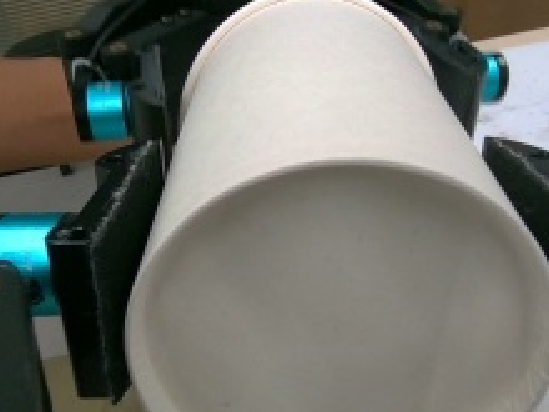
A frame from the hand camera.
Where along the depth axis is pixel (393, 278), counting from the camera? 0.072 meters.
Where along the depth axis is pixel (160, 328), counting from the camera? 0.074 meters.
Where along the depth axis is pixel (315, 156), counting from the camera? 0.064 meters.
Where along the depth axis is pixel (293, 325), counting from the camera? 0.075 meters.
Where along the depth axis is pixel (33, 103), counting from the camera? 0.338 meters.
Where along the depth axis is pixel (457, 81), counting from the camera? 0.140 meters.
